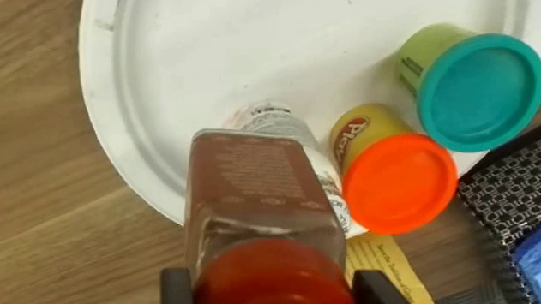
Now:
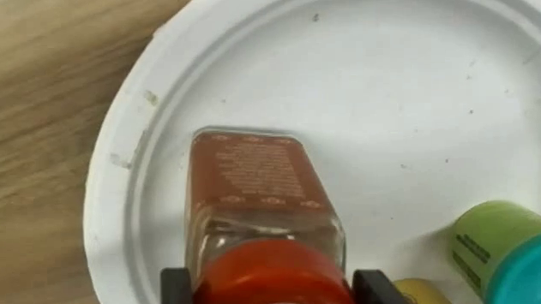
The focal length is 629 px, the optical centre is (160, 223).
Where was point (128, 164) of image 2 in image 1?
[110, 26]
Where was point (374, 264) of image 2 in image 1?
[334, 94]
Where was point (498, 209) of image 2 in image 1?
[434, 30]
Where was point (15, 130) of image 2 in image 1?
[14, 11]
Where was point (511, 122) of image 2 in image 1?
out of view
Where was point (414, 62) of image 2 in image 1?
out of view
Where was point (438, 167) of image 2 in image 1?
out of view
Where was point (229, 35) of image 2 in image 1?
out of view
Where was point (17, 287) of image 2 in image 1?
[36, 149]
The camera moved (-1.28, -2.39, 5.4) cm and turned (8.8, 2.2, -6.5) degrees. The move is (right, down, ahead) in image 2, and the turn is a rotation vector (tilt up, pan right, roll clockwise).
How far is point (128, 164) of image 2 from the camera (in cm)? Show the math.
Match in image 1: (110, 26)
Lens distortion: small
With the camera's turn undone = (110, 26) rotated by (-8.8, -2.2, 6.5) degrees = (104, 122)
Disparity in y = 122 - 164 = -42 px
Pixels from centre = 122 - 223 = -101 px
Depth = (focal length * move down - pixels from centre * move ahead) / disparity = (629 * (-2.39) - (-101) * 5.4) / (-42) = (-1503.31 - (-545.4)) / (-42) = -957.91 / (-42) = 22.8 cm
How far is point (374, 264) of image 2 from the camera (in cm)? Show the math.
Match in image 1: (334, 94)
Lens distortion: small
With the camera's turn undone = (334, 94) rotated by (-8.8, -2.2, 6.5) degrees = (313, 211)
Disparity in x = 313 - 374 = -61 px
Pixels from centre = 313 - 160 = 153 px
Depth = (focal length * move right - pixels from centre * move ahead) / disparity = (629 * (-1.28) - 153 * 5.4) / (-61) = (-805.12 - 826.2) / (-61) = -1631.32 / (-61) = 26.7 cm
